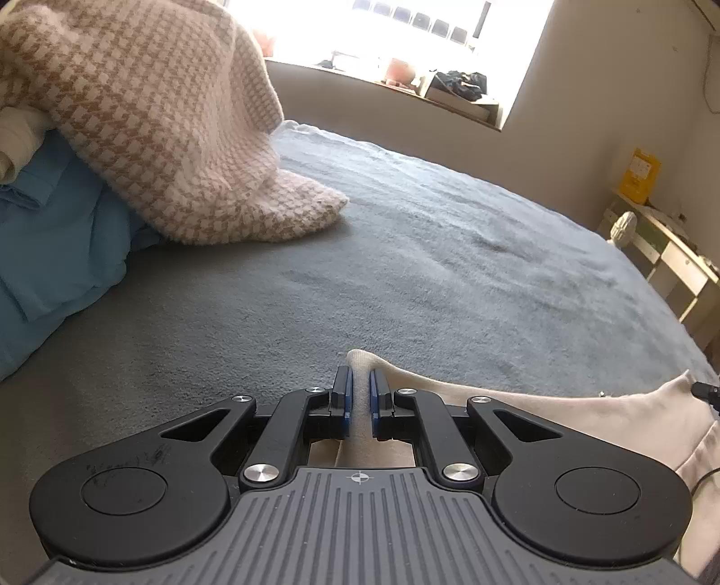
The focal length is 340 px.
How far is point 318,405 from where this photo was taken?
0.106m

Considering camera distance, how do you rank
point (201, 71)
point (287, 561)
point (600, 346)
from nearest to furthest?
point (287, 561) → point (201, 71) → point (600, 346)

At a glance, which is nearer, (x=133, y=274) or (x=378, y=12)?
(x=133, y=274)

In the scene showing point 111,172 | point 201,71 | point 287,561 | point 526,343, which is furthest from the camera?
point 526,343

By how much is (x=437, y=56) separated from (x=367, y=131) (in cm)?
91.6

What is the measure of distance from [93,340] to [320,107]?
1.378m

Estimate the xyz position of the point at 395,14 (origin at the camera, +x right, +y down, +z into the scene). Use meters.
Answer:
(0.204, -1.694, 1.481)

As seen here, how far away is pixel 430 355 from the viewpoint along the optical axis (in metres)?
0.250

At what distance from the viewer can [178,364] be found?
0.594 ft

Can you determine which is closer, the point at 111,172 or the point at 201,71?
the point at 111,172

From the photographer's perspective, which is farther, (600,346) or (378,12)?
(378,12)

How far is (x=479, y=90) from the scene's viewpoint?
1426 mm

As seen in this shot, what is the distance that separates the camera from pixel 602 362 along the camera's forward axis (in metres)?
0.324

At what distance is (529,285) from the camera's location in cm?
40.9

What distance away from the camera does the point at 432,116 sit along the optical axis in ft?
4.242

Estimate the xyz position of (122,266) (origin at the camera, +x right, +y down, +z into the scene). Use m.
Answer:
(-0.186, -0.024, 0.214)

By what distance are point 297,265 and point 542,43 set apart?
159.8 cm

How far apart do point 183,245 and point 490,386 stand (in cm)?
28.6

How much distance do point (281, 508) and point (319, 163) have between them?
21.27 inches

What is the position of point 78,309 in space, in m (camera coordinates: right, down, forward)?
(-0.199, 0.009, 0.175)

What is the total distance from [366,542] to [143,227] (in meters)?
0.297

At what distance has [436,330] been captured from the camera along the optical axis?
0.276m

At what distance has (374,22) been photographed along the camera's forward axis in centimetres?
151.7
